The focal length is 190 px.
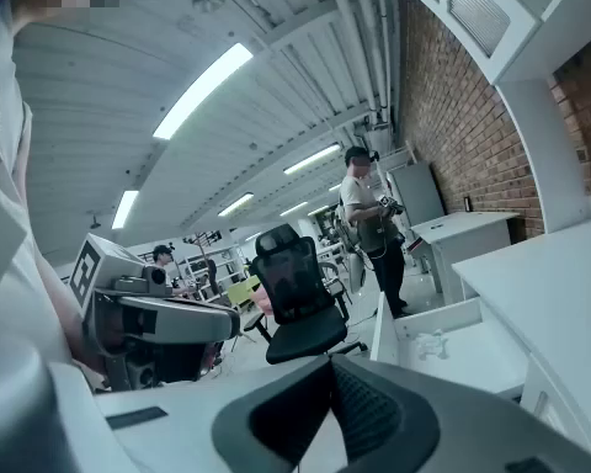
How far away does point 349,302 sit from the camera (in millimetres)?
2426

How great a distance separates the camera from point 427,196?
2.090 meters

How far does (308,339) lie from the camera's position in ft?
3.244

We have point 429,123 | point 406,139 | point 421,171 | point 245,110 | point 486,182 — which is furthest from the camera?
point 406,139

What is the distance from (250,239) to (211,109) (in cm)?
310.5

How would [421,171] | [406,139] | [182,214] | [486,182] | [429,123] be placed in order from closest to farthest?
[486,182]
[429,123]
[421,171]
[406,139]
[182,214]

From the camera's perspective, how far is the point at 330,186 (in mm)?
4545

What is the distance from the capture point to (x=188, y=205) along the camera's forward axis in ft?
13.699

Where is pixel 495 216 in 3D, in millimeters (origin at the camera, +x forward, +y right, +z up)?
(787, 1263, 184)

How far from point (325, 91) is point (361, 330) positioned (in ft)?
10.516

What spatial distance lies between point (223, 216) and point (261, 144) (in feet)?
7.812

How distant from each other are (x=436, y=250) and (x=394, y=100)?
2674 mm

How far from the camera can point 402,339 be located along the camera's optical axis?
0.497m

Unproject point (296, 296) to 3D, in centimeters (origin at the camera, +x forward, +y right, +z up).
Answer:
(134.5, -0.3, -44.4)

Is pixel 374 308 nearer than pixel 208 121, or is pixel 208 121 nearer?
pixel 374 308

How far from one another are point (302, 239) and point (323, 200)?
11.025 ft

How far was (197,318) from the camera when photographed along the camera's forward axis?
129mm

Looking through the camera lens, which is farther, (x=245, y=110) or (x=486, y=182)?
(x=245, y=110)

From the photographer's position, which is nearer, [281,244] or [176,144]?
[281,244]

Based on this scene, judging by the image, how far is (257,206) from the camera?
197.95 inches

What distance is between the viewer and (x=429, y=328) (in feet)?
1.481

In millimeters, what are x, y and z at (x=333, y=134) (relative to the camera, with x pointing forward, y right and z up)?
(3516, 689, 2065)

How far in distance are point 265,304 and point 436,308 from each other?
2.328 m
